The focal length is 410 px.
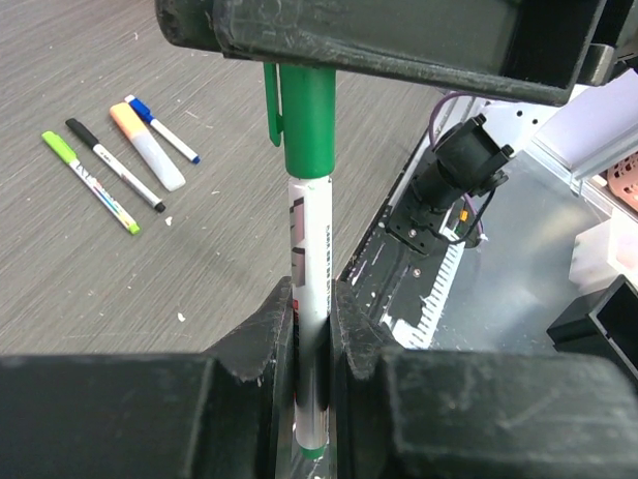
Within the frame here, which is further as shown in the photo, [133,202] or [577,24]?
[133,202]

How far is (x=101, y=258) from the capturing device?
391 millimetres

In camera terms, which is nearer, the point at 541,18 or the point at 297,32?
the point at 297,32

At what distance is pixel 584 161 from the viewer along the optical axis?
2.498ft

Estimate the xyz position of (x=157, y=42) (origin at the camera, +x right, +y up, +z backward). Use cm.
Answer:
(-21.3, 26.0, -52.9)

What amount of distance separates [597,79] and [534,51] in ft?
0.06

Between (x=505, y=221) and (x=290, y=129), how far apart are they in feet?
2.09

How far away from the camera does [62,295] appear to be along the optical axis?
364 millimetres

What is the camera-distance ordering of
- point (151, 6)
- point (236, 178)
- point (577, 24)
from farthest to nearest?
point (151, 6) → point (236, 178) → point (577, 24)

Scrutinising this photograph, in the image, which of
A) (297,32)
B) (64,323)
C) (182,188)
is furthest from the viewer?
(182,188)

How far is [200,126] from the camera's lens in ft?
1.64

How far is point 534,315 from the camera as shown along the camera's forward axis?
579mm

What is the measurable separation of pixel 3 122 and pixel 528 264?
27.54 inches

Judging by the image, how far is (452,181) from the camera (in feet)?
1.73

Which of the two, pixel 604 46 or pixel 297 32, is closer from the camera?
pixel 297 32

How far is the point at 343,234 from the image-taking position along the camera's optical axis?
0.51 m

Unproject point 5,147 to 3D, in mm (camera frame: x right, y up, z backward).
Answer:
(-315, 92, -399)

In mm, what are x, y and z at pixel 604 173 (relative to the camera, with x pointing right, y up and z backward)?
(570, 132, -804)

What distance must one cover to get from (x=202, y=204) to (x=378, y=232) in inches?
8.97

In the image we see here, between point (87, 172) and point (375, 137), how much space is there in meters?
0.39

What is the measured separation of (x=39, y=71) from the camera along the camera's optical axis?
0.45 meters

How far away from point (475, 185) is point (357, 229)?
15.2 centimetres

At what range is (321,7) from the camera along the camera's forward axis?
6.5 centimetres
